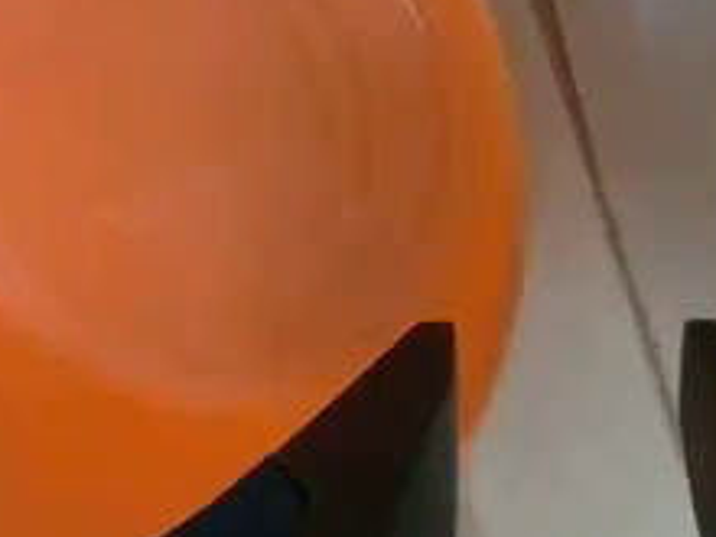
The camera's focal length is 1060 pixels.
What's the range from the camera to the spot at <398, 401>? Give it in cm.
Looks like 8.5 cm.
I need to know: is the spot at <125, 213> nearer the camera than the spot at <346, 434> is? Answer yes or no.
No.
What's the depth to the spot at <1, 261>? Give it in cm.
18.0 cm or so.
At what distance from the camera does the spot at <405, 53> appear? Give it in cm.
The depth is 15.0 cm.
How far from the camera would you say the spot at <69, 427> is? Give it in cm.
17.2 cm.
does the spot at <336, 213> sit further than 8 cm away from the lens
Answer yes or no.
Yes.
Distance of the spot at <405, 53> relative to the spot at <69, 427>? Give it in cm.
Somewhere around 7.8 cm.
